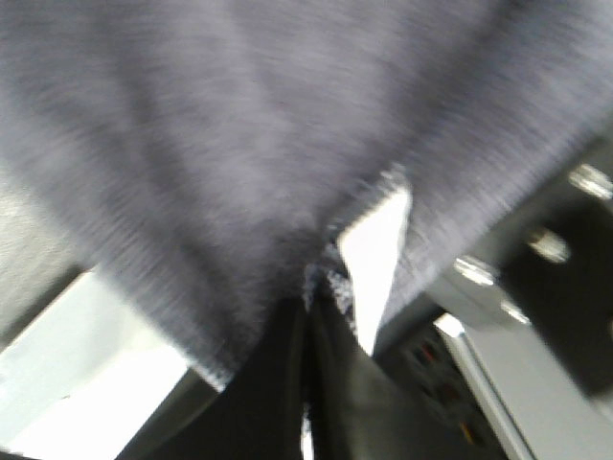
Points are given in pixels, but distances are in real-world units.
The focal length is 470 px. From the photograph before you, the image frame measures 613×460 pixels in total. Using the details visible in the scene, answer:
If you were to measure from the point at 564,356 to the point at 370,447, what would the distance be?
0.384ft

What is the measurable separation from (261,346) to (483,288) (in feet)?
0.389

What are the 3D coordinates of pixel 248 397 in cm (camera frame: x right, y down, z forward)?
(-0.9, 3.0, 7.5)

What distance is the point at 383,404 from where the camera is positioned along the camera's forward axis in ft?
0.239

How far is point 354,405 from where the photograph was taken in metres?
0.073

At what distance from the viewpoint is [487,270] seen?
176 millimetres

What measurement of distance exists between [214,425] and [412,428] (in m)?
0.028

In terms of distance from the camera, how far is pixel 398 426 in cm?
6.6

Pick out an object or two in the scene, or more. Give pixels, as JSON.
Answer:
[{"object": "towel", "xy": [239, 145]}]

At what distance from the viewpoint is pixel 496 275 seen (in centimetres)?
17.8

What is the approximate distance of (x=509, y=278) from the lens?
0.174m

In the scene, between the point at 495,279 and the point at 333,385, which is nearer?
the point at 333,385

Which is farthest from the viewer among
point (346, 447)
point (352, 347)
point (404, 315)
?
point (404, 315)

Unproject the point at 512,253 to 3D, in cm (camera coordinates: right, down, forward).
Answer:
(7.6, 1.6, 17.3)

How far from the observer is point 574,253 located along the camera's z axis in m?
0.159

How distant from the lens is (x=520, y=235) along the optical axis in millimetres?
168

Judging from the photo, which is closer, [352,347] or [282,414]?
[282,414]

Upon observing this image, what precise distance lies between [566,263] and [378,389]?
112 mm
